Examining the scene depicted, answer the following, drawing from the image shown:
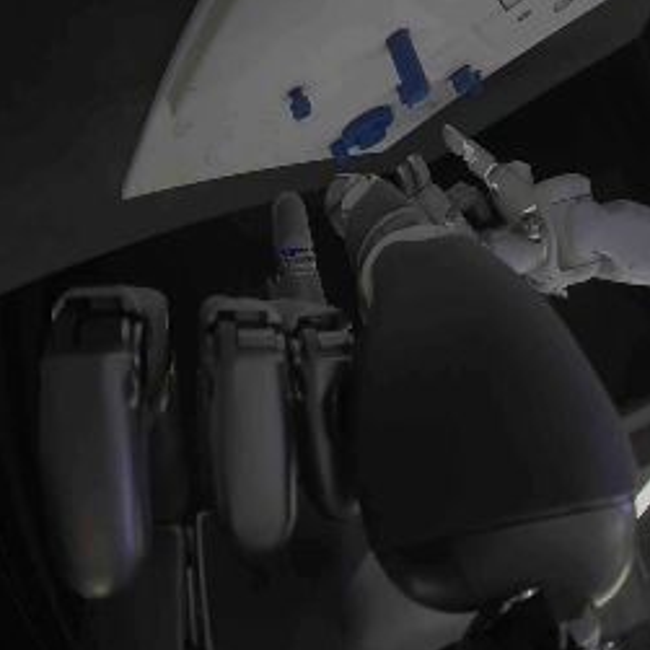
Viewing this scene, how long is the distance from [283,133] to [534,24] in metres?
0.27

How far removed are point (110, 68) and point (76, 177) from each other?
88 millimetres

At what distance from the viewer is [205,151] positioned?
0.814ft

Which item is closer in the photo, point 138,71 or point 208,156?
point 138,71

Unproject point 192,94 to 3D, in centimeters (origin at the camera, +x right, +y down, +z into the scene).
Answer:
(-6.9, -9.0, 15.4)

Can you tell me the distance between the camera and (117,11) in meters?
0.11

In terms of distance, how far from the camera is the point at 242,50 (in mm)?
142

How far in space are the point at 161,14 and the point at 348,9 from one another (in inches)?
3.57

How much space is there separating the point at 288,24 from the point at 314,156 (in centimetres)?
24.6

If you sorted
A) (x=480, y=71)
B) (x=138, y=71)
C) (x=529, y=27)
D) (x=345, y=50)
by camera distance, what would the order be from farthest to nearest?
(x=480, y=71), (x=529, y=27), (x=345, y=50), (x=138, y=71)

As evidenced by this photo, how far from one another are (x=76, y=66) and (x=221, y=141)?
13.3 centimetres

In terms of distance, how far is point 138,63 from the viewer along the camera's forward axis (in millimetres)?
141

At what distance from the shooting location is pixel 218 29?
0.12 meters

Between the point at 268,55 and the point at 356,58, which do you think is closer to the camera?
the point at 268,55

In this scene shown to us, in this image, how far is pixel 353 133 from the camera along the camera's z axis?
336 mm

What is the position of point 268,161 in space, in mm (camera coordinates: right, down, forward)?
(-59, -128, 330)

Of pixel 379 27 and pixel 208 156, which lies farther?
pixel 208 156

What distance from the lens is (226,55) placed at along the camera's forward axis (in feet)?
0.46

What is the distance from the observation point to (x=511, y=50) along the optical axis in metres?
0.30

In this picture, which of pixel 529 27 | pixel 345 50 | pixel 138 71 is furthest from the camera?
pixel 529 27

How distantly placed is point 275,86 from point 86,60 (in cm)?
10.5

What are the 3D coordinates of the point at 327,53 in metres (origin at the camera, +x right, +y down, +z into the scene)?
(-0.002, -0.125, 0.176)

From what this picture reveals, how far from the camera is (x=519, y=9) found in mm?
208
